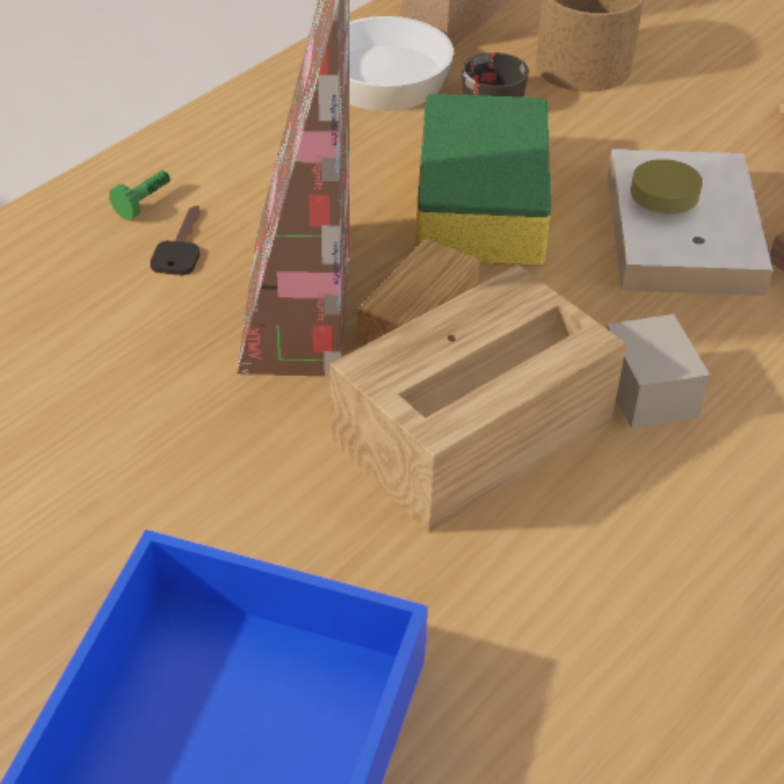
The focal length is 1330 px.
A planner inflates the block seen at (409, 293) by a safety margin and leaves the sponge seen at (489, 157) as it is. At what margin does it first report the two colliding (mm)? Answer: 4
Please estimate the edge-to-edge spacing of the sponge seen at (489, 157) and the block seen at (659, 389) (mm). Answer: 76
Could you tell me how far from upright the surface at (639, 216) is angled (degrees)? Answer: 89
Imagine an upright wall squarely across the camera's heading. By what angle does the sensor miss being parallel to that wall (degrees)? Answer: 44
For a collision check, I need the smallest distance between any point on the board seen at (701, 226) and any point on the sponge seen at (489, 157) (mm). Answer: 36
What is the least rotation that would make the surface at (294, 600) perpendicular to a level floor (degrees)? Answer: 0
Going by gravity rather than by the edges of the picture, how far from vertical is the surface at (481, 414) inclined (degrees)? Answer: 90
